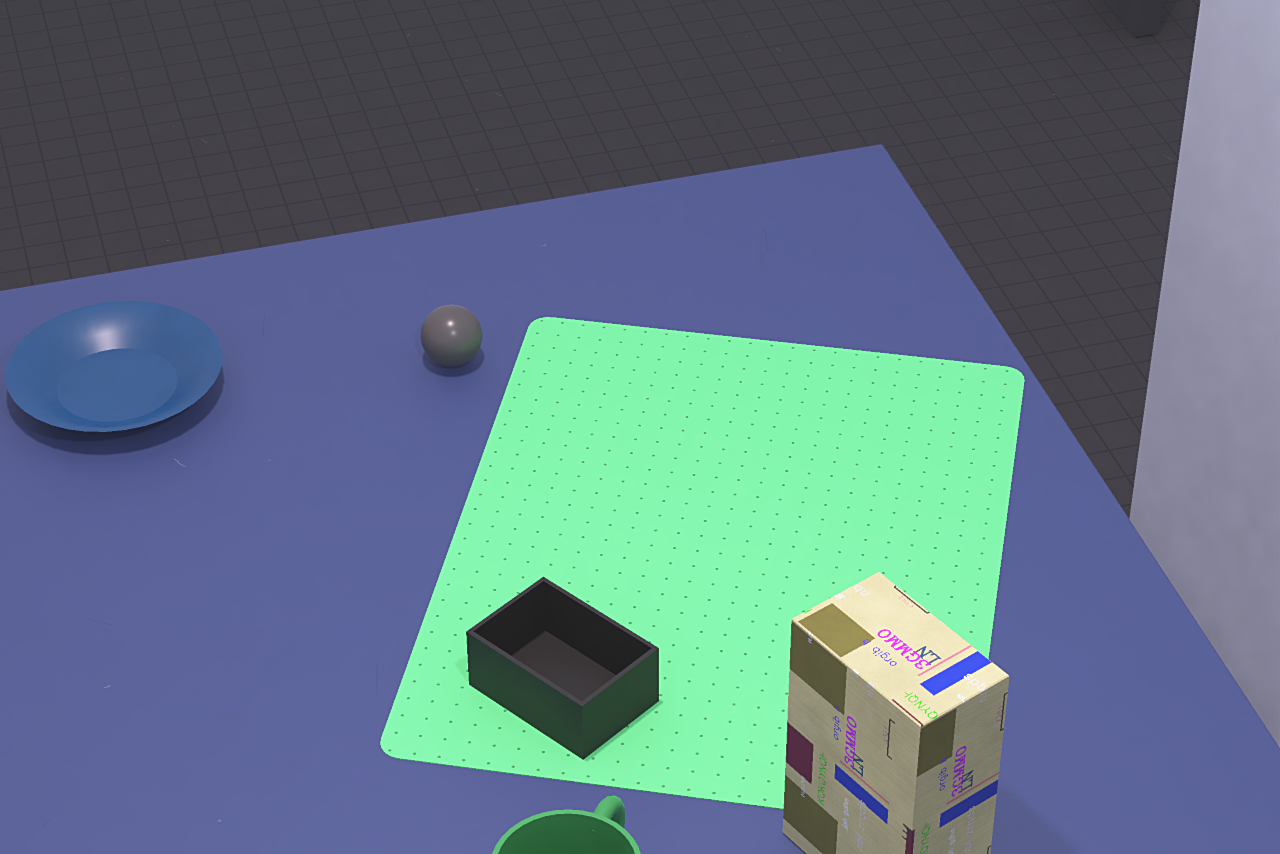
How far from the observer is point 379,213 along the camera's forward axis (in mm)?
3276

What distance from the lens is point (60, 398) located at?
6.393ft

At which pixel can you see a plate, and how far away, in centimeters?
(113, 366), 197.6 centimeters

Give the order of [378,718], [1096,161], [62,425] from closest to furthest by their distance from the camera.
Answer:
1. [378,718]
2. [62,425]
3. [1096,161]

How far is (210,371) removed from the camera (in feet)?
6.390

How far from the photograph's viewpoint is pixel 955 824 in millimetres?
1544

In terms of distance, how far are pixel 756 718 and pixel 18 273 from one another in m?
1.695

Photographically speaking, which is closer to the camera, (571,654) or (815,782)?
(815,782)

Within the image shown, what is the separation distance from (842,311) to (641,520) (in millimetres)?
269

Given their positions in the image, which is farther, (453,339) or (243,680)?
(453,339)

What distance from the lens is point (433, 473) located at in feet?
6.206

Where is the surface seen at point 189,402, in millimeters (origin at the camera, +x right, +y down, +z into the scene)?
(-302, -16, 1917)

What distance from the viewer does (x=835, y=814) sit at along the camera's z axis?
157.9 centimetres

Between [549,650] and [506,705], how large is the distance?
5.4 cm

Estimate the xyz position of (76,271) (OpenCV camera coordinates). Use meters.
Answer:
(-0.627, -0.173, 3.188)

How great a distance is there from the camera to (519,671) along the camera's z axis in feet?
5.531

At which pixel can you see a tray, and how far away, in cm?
(563, 667), 174.1 cm

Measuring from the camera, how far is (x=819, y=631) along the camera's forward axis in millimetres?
1526

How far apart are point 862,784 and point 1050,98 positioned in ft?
6.710
